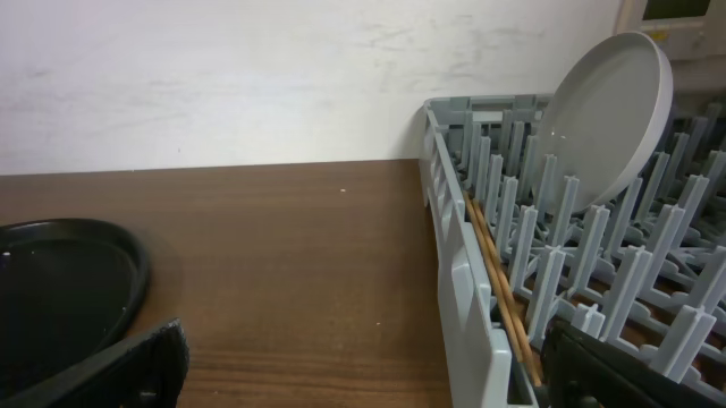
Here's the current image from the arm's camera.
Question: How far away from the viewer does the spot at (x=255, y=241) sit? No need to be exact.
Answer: ~43 centimeters.

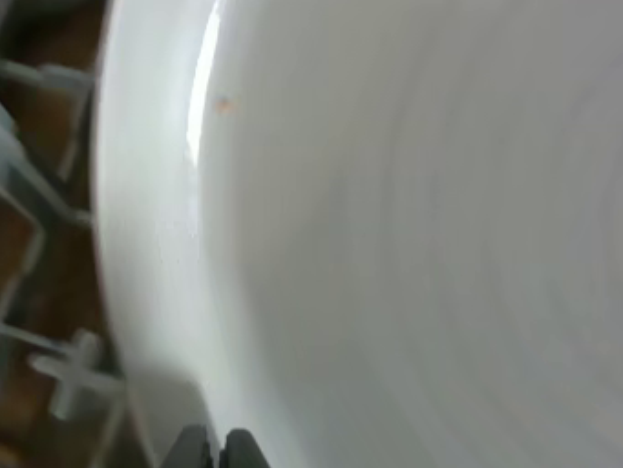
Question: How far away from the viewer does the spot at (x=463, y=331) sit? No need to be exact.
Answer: ~14 centimeters.

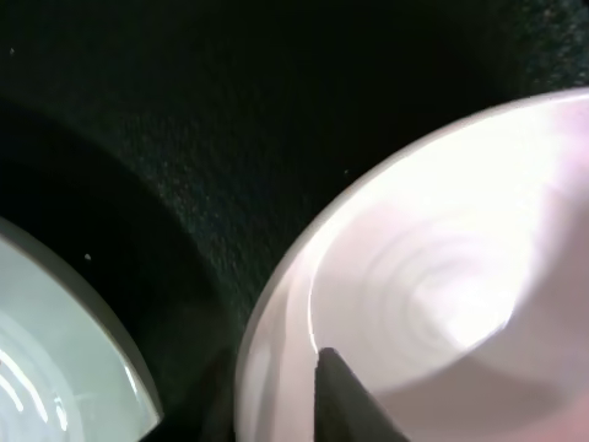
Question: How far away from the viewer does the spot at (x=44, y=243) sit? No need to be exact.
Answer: ~12 centimeters.

